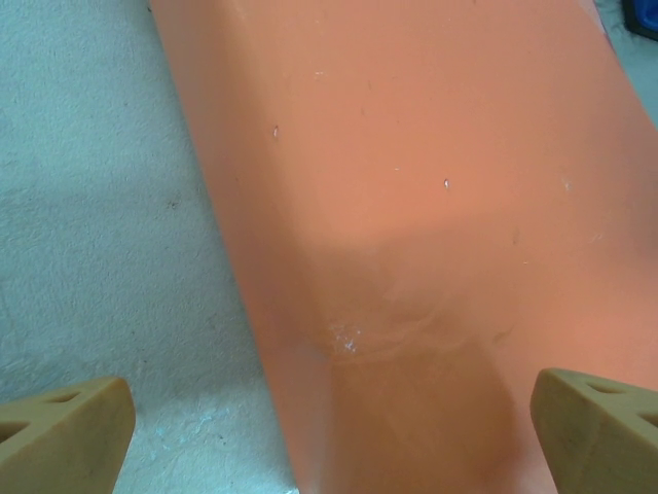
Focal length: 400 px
The creased paper near (411, 206): more than 14 cm from the lens or not? Answer yes or no.
No.
Tell me how far into the scene pixel (350, 55) sits, measured from the camera. Use cm.
Approx. 10.5 cm.
Who's farther from the camera here, pixel (594, 190) or pixel (393, 435)?
Pixel (594, 190).
What's the distance from my viewpoint to pixel (406, 238)? Use cm.
Approx. 10.0 cm.
Checking: how far is pixel (525, 401) from my camera right now? Use cm.
Approx. 10.2 cm.
Please tell me the depth of pixel (488, 366) as seen from the camera. Use cm.
Approx. 10.0 cm.
Tell me how far into the scene pixel (544, 462) sits, measured from the camera. Use cm.
Approx. 10.1 cm.
